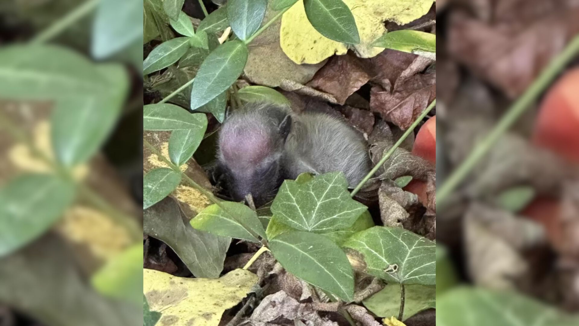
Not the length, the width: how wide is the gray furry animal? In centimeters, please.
The gray furry animal is approximately 4.5 centimeters in width.
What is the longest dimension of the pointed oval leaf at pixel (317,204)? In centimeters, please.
A ruler laid along the pointed oval leaf at pixel (317,204) would read about 4.5 centimeters.
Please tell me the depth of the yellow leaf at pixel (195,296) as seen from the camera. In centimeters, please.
The yellow leaf at pixel (195,296) sits 27.0 centimeters from the camera.
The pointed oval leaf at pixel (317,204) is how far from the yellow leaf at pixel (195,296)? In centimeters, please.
The yellow leaf at pixel (195,296) and the pointed oval leaf at pixel (317,204) sit about 7.6 centimeters from each other.
